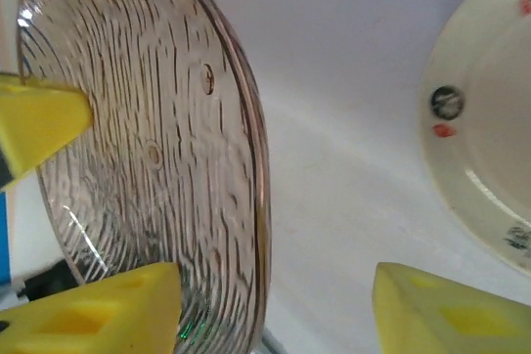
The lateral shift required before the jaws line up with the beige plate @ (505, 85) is 110 millimeters to the right.
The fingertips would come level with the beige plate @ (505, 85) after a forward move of 110 millimeters.
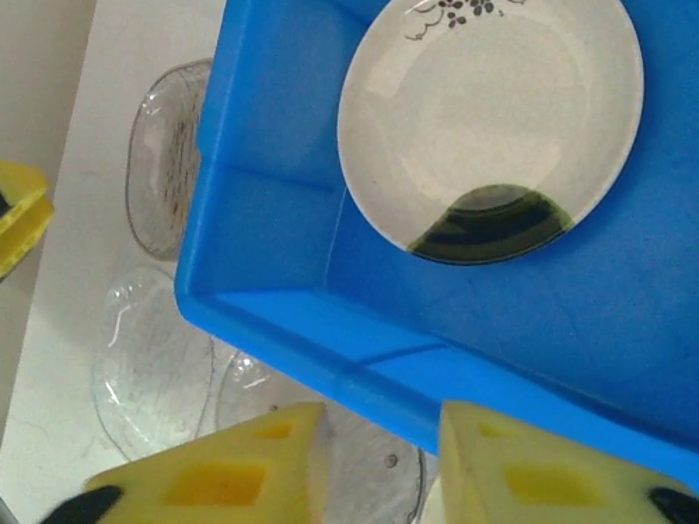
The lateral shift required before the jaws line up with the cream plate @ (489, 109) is 52 millimeters to the right.
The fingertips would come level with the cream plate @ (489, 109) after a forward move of 198 millimeters.
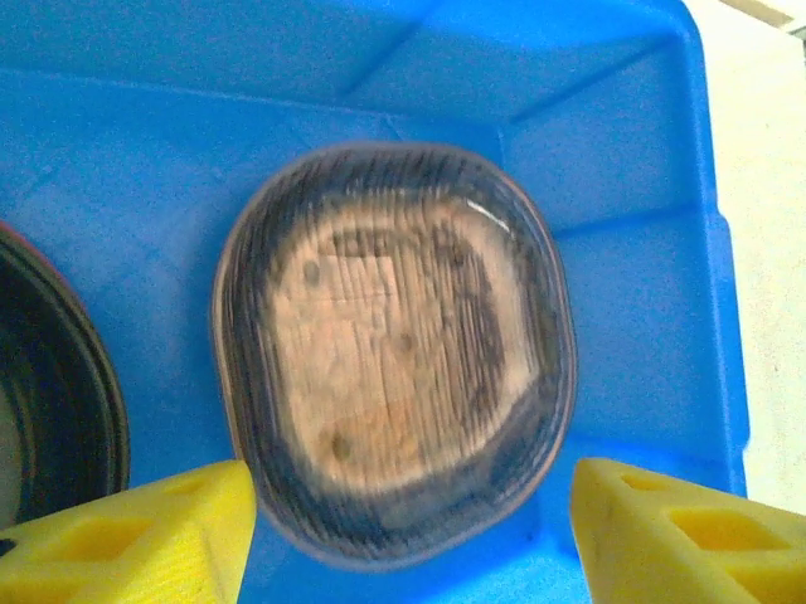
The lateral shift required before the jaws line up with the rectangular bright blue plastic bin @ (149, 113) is 87 millimeters to the left.
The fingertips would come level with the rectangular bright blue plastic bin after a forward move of 104 millimeters.
